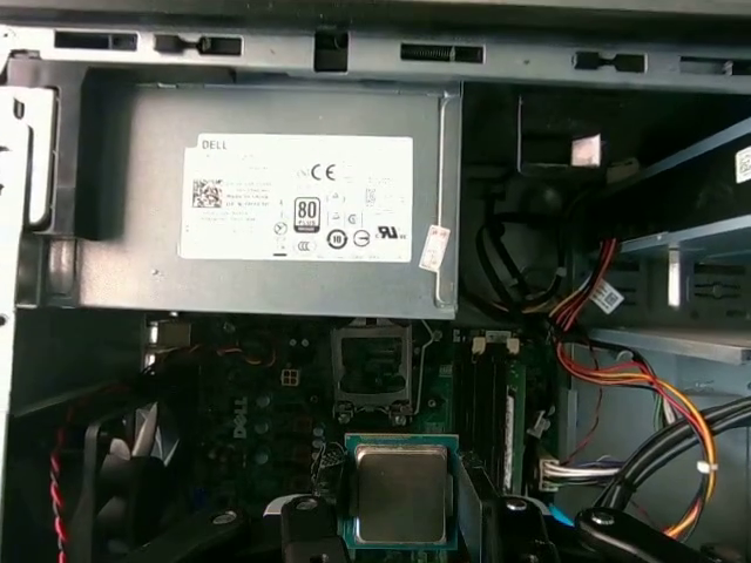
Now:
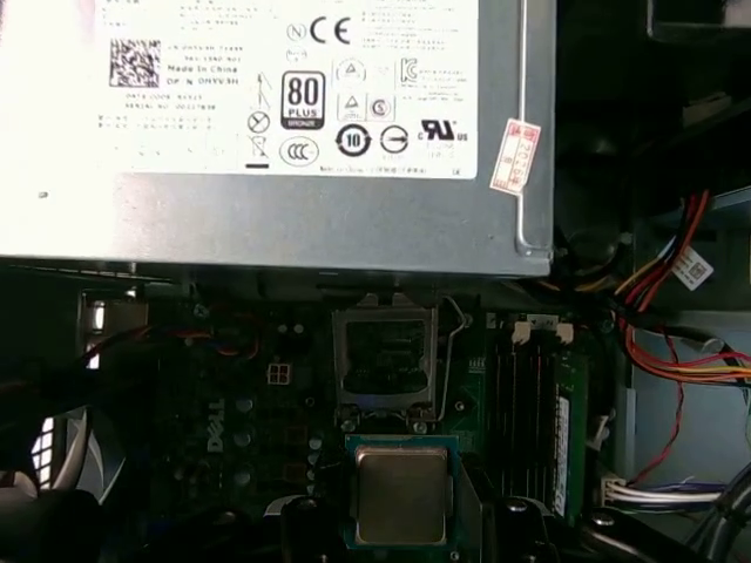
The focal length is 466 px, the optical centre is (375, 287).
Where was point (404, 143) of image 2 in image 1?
[367, 241]
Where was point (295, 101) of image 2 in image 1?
[302, 215]
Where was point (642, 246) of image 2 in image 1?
[579, 276]
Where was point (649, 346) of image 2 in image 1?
[577, 356]
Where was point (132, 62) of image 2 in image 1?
[205, 193]
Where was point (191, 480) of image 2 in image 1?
[222, 459]
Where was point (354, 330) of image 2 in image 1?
[348, 343]
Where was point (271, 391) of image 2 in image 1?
[284, 390]
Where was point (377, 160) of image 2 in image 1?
[351, 251]
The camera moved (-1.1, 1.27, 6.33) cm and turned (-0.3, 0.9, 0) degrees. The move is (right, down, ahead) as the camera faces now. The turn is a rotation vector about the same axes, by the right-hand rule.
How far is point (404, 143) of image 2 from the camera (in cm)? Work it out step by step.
Same point in image 1: (367, 241)
Lens distortion: small
Without the rotation = (367, 241) rotated by (0.3, -0.9, 0) degrees = (360, 239)
Shift in y = 239 - 143 = 96 px
Pixels from centre = 239 - 287 = -48 px
Depth = (focal length * move down - pixels from centre * move ahead) / shift = (466 * 1.27 - (-48) * 6.33) / 96 = (591.82 - (-303.84)) / 96 = 895.66 / 96 = 9.3 cm
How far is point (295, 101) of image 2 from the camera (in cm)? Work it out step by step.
Same point in image 1: (302, 215)
Lens distortion: small
Without the rotation = (302, 215) rotated by (0.3, -0.9, 0) degrees = (294, 212)
Shift in y = 212 - 101 = 111 px
Pixels from centre = 212 - 287 = -75 px
Depth = (focal length * move down - pixels from centre * move ahead) / shift = (466 * 1.27 - (-75) * 6.33) / 111 = (591.82 - (-474.75)) / 111 = 1066.57 / 111 = 9.6 cm
